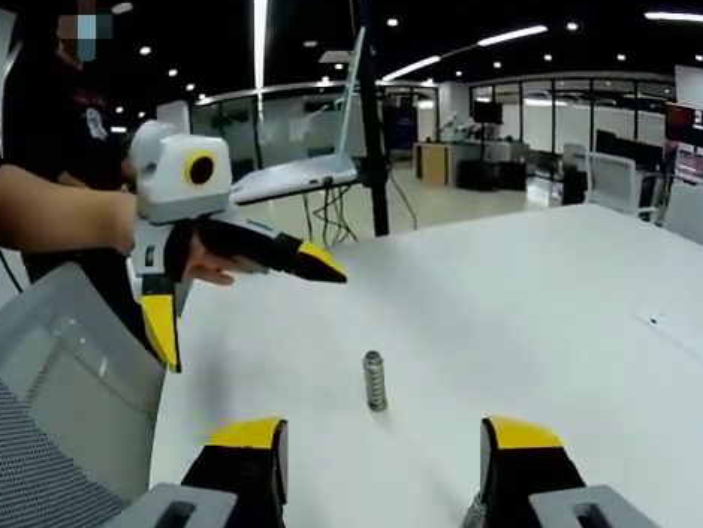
Let me know the depth of the spring at (x=374, y=382). (in inches)

It's roughly 9.4 inches from the lens.

what is distance of the point at (x=450, y=265) to the camera
(in inches)

I'd estimate 19.8 inches.

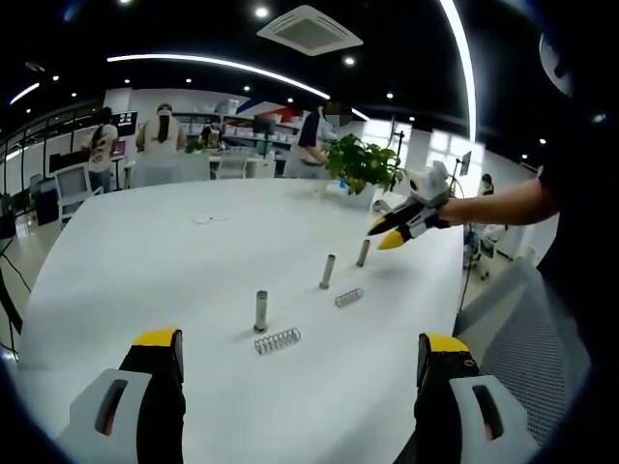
Let me know the depth of the point at (x=176, y=217). (in inches)

It's roughly 19.1 inches from the lens.

what is distance of the potted plant at (x=366, y=163) to the camera
(in inches)

I'd estimate 31.7 inches.

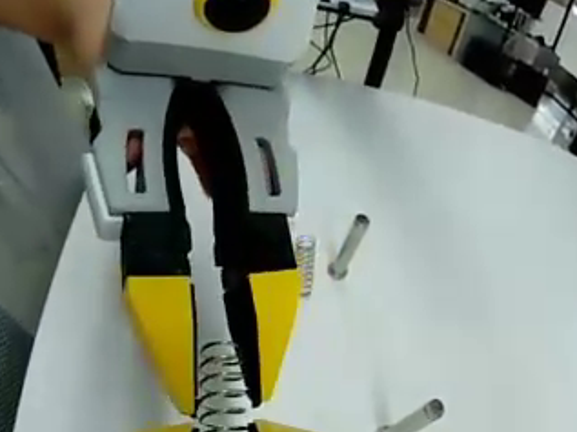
Let me know the depth of the point at (x=10, y=347). (in inches)

It's roughly 7.7 inches from the lens.

what is distance of the point at (x=526, y=265) to the camera
(in inches)

I'd estimate 15.2 inches.

